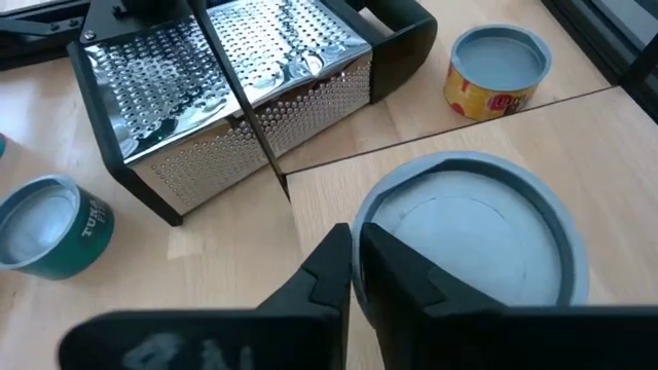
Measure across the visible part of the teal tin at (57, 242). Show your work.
True span ≈ 6.9 cm
Edge pixels: (57, 176), (57, 279)
Span in pixels = 279 − 176 = 103 px
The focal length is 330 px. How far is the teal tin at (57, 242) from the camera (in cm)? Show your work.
Distance from the camera = focal length × true span / span in pixels = 330 × 6.9 / 103 = 22.1 cm
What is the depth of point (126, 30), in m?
0.31
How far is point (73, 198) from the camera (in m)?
0.22
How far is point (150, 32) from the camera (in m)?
0.23
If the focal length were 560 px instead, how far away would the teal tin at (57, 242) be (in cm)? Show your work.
Distance from the camera = focal length × true span / span in pixels = 560 × 6.9 / 103 = 37.5 cm
